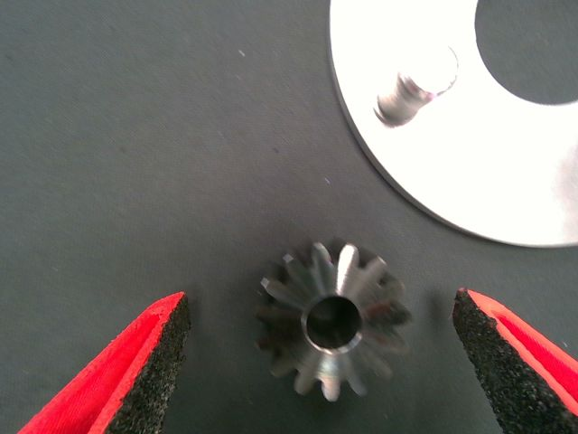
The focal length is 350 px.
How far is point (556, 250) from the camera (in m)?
0.116
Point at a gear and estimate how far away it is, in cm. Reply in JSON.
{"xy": [331, 316], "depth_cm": 10.1}
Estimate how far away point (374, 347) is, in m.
0.091
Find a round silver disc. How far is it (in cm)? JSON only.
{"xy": [484, 157], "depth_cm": 10.8}
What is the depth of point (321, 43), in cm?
11.0
